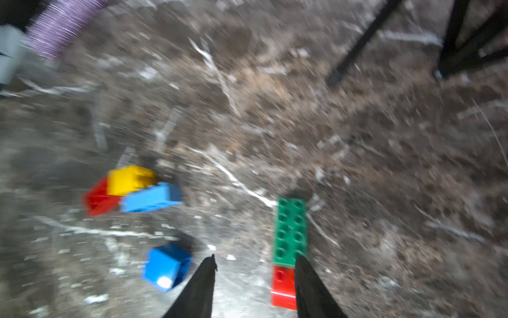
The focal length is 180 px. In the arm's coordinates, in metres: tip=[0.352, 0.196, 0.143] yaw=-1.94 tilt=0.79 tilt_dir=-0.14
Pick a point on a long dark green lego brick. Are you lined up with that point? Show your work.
Long dark green lego brick: at (290, 244)
Going straight down, the gripper lands at: (272, 245)
Offset right in the picture ≈ 0.018 m
Offset up in the picture ≈ 0.001 m
Picture right, in the arm's axes = (cos(yaw), sin(yaw)) = (cos(-1.94), sin(-1.94)) = (-0.361, -0.933)
Picture up, in the arm's axes = (-sin(yaw), cos(yaw)) = (0.933, -0.361)
Move = offset right · picture right + offset up · picture up = 0.018 · (-0.361, -0.933) + 0.001 · (0.933, -0.361) = (-0.006, -0.017) m
Goal = tip + move = (0.352, 0.196) + (-0.006, -0.017) = (0.346, 0.179) m
Distance to move = √((-0.006)² + (-0.017)²) = 0.018 m
Lined up (within 0.02 m)? 0.018 < 0.02, so yes
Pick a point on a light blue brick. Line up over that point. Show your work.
Light blue brick: at (161, 195)
Going straight down, the gripper lands at: (272, 245)
Offset right in the picture ≈ -0.137 m
Offset up in the picture ≈ 0.049 m
Picture right, in the arm's axes = (cos(yaw), sin(yaw)) = (cos(-1.94), sin(-1.94)) = (-0.361, -0.933)
Picture up, in the arm's axes = (-sin(yaw), cos(yaw)) = (0.933, -0.361)
Move = offset right · picture right + offset up · picture up = -0.137 · (-0.361, -0.933) + 0.049 · (0.933, -0.361) = (0.095, 0.110) m
Goal = tip + move = (0.352, 0.196) + (0.095, 0.110) = (0.447, 0.306) m
Distance to move = √(0.095² + 0.110²) = 0.145 m
Lined up before moving (within 0.02 m)? 0.145 ≥ 0.02, so no
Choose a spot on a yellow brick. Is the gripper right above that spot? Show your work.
Yellow brick: at (127, 179)
Going straight down, the gripper lands at: (272, 245)
Offset right in the picture ≈ -0.191 m
Offset up in the picture ≈ 0.070 m
Picture right, in the arm's axes = (cos(yaw), sin(yaw)) = (cos(-1.94), sin(-1.94)) = (-0.361, -0.933)
Picture up, in the arm's axes = (-sin(yaw), cos(yaw)) = (0.933, -0.361)
Move = offset right · picture right + offset up · picture up = -0.191 · (-0.361, -0.933) + 0.070 · (0.933, -0.361) = (0.134, 0.153) m
Goal = tip + move = (0.352, 0.196) + (0.134, 0.153) = (0.486, 0.349) m
Distance to move = √(0.134² + 0.153²) = 0.203 m
Lined up (within 0.02 m)? 0.203 ≥ 0.02, so no
